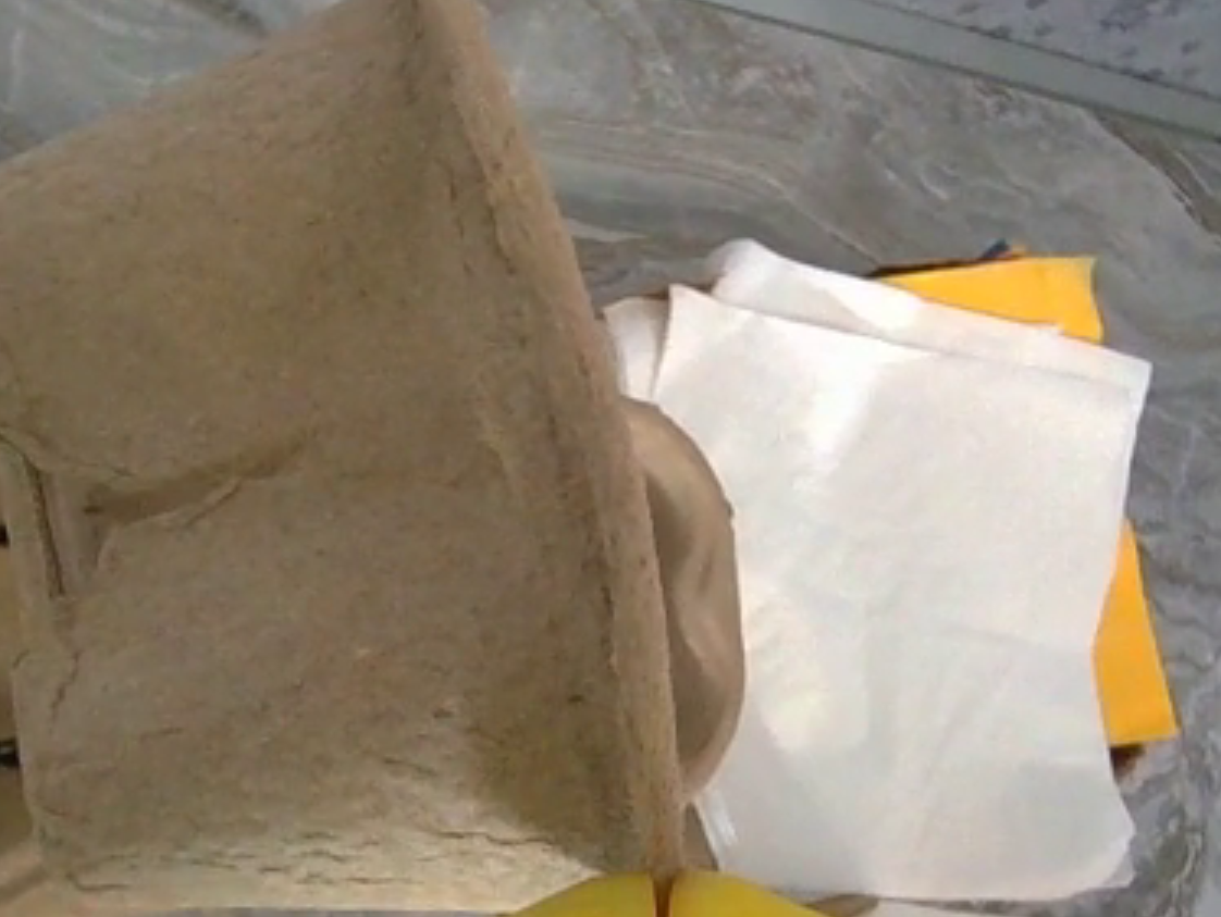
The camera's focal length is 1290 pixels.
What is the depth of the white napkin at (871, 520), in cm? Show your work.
Real size ~ 21.7 cm
Edges: (858, 890), (880, 284)
Size in the image = sqrt((880 - 858)**2 + (890 - 284)**2) = 606 px
Depth = focal length * real size / size in the image = 1290 * 21.7 / 606 = 46.2 cm
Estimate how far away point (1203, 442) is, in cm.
64.4
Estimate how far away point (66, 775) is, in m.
0.10
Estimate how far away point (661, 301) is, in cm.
43.7
